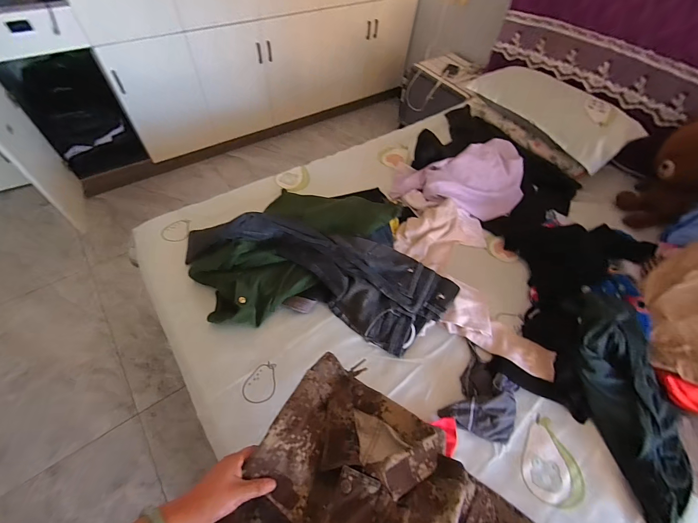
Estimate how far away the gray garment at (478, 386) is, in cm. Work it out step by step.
Edge pixels: (472, 344), (440, 418)
Physical size ≈ 20.9 cm
Apparent size = √((472 - 440)² + (418 - 344)²) = 81 px
Focal length ≈ 310 px
Distance = focal length · physical size / apparent size = 310 · 20.9 / 81 = 80.0 cm
